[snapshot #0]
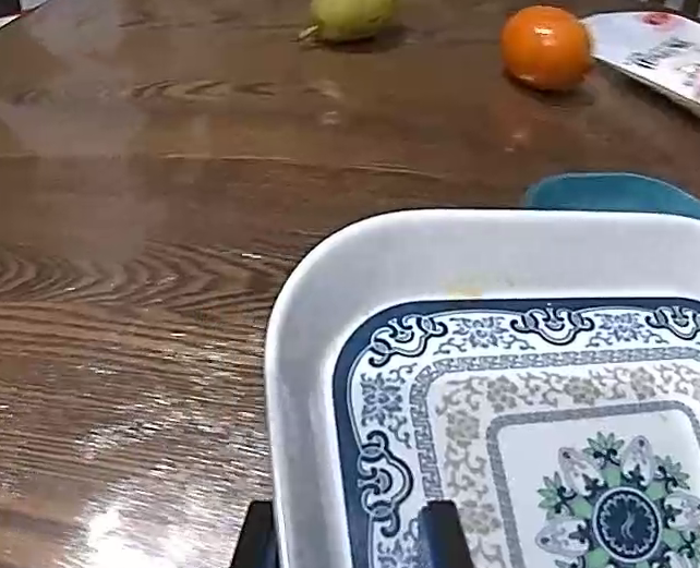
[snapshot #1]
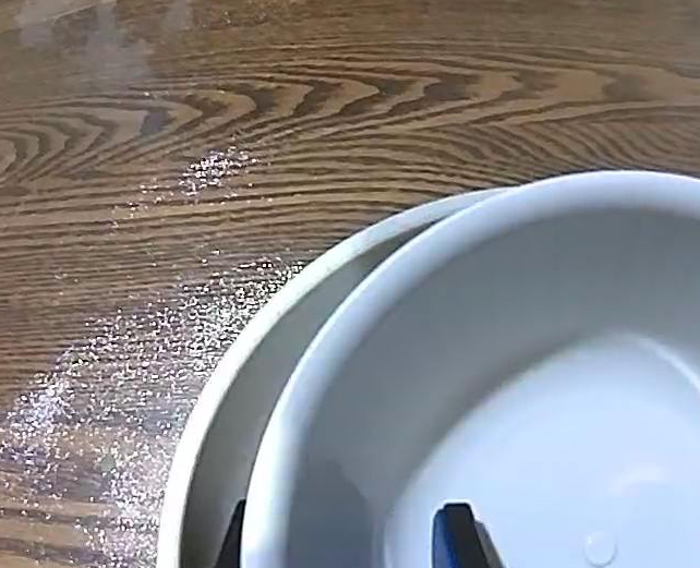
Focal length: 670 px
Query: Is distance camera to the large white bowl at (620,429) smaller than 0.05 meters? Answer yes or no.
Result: no
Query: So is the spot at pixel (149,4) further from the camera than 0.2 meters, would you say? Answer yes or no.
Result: yes
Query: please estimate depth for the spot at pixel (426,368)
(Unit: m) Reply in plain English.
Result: About 0.115 meters from the camera.
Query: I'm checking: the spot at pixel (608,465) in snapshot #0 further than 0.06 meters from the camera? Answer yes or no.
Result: yes
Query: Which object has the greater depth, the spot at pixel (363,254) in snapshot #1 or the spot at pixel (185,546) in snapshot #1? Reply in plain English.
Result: I'd go with the spot at pixel (363,254) in snapshot #1.
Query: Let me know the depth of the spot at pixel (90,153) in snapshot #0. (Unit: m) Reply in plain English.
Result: About 0.343 meters.
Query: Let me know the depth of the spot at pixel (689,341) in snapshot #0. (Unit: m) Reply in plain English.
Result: I'd say 0.161 meters.
